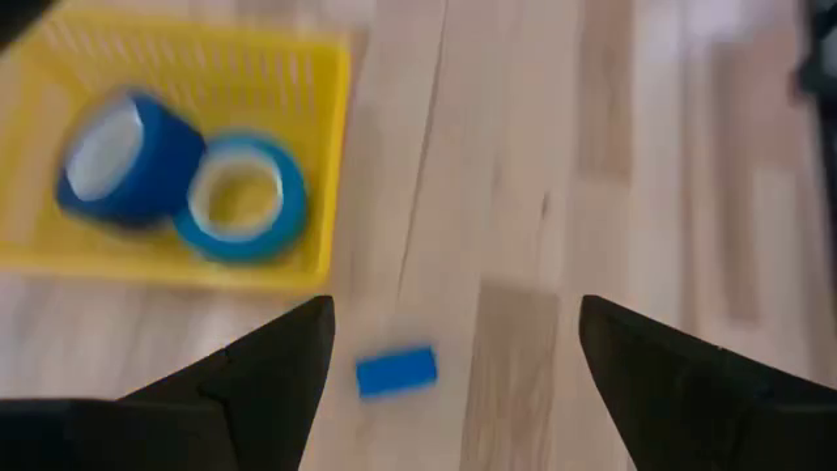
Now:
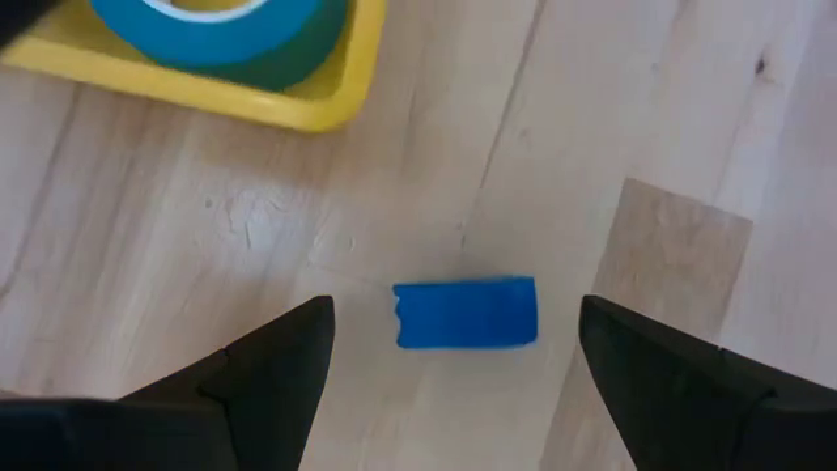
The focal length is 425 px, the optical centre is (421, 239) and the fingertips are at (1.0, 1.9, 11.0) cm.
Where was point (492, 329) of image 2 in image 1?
[410, 377]
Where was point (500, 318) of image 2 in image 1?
[414, 370]
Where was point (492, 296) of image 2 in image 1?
[408, 360]
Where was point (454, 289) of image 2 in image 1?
[388, 360]
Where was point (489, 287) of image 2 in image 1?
[406, 356]
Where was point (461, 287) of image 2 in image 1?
[391, 359]
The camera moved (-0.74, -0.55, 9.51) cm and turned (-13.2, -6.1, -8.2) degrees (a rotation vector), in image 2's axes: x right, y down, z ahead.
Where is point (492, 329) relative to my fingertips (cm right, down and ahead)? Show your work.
Match in image 1: (410, 377)
Lens distortion: small
With the camera's turn undone = (410, 377) rotated by (13.2, 6.1, 8.2) degrees = (443, 275)
Disparity in y = 275 - 329 = -54 px
Pixels from centre = 275 - 239 = 36 px
Depth = (focal length × move down - pixels from centre × move ahead) / disparity = (425 × (-0.55) - 36 × 9.51) / (-54) = (-233.75 - 342.36) / (-54) = -576.11 / (-54) = 10.7 cm
Right of the camera = (x - centre x) × depth / focal length = (492 - 421) × 10.7 / 425 = 1.8 cm
Down from the camera = (y - centre y) × depth / focal length = (329 - 239) × 10.7 / 425 = 2.3 cm
Offset = (right, down, depth) - fingertips = (1.8, 2.3, 10.7) - (1.0, 1.9, 11.0) = (0.8, 0.4, -0.3) cm
Between the fingers? yes
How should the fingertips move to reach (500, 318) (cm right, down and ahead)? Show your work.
Match in image 1: (414, 370)
Lens distortion: small
With the camera's turn undone = (414, 370) rotated by (13.2, 6.1, 8.2) degrees = (448, 270)
Disparity in x = 448 - 500 = -52 px
Pixels from centre = 448 - 421 = 27 px
Depth = (focal length × move right - pixels from centre × move ahead) / disparity = (425 × (-0.74) - 27 × 9.51) / (-52) = (-314.5 - 256.77) / (-52) = -571.27 / (-52) = 11.0 cm
Right of the camera = (x - centre x) × depth / focal length = (500 - 421) × 11.0 / 425 = 2.0 cm
Down from the camera = (y - centre y) × depth / focal length = (318 - 239) × 11.0 / 425 = 2.0 cm
Offset = (right, down, depth) - fingertips = (2.0, 2.0, 11.0) - (1.0, 1.9, 11.0) = (1.0, 0.1, 0.0) cm
Between the fingers? yes
